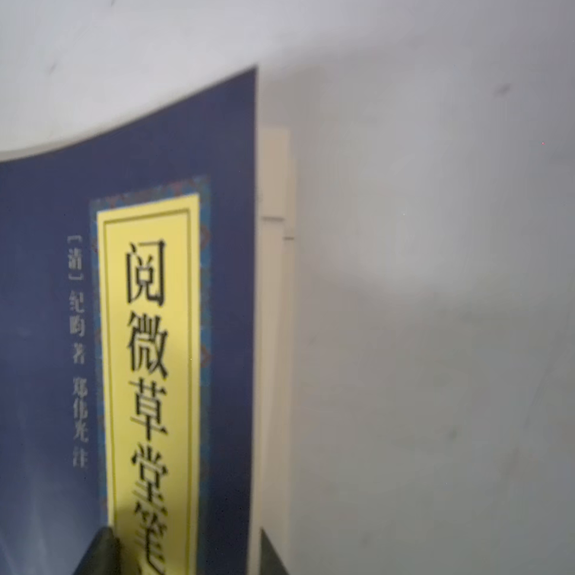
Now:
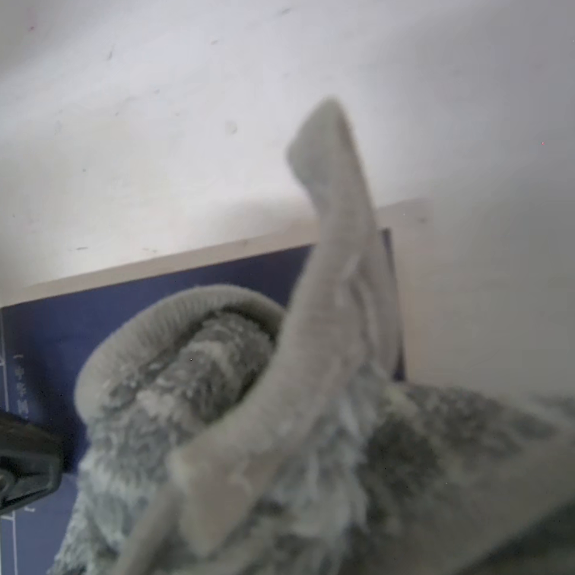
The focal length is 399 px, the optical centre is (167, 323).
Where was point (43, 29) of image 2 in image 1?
out of view
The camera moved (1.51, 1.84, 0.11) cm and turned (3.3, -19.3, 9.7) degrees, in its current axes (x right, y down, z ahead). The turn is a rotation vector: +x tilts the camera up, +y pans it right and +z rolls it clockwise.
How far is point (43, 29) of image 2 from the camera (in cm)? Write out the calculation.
Match in image 1: out of view, so can't triangulate
Depth ~ 12.6 cm
